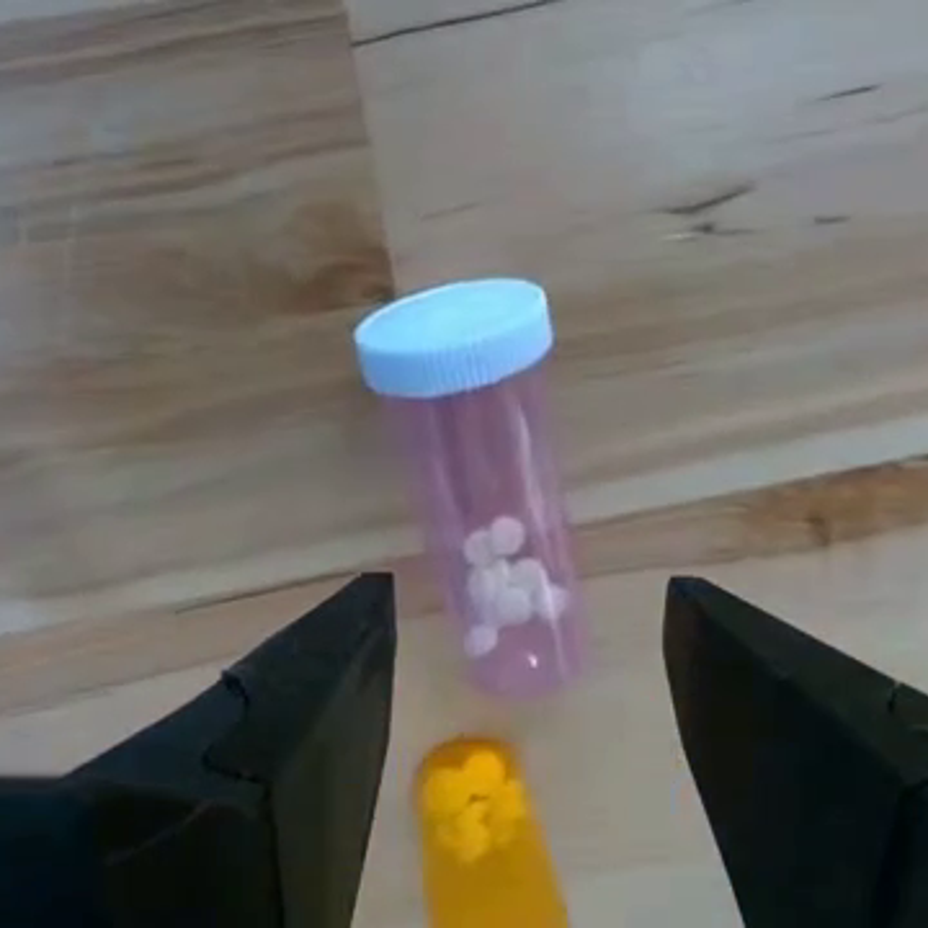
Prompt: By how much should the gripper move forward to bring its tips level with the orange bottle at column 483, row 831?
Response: approximately 2.3 cm

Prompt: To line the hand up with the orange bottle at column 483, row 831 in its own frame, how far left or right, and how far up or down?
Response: 0.8 cm to the left, 5.8 cm down

